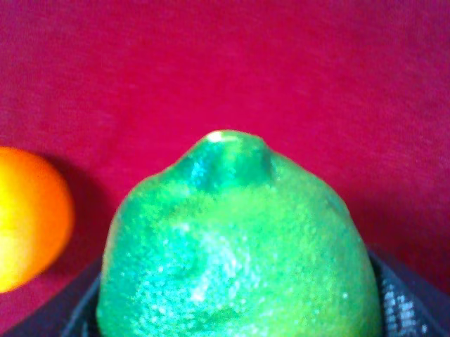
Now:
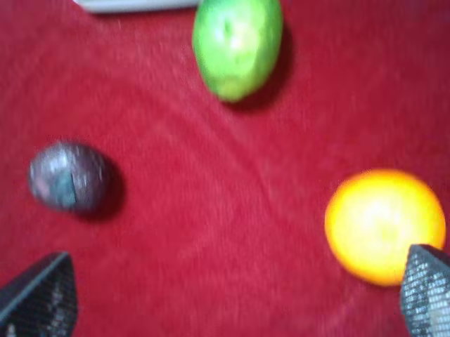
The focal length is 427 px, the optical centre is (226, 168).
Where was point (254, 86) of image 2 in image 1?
out of view
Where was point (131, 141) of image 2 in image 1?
out of view
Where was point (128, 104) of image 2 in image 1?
out of view
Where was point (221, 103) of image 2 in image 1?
out of view
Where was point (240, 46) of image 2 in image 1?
out of view
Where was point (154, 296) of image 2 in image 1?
out of view
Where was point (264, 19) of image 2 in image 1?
out of view
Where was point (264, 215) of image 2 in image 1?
out of view
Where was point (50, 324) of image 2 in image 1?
on the gripper
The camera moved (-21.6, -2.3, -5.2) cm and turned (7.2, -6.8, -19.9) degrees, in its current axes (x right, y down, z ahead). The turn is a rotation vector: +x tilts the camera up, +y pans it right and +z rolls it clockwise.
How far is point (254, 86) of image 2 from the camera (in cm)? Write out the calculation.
Same point in image 1: out of view, so can't triangulate
Depth: about 30.2 cm
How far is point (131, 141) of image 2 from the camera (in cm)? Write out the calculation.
Same point in image 1: out of view, so can't triangulate
Depth: about 35.4 cm
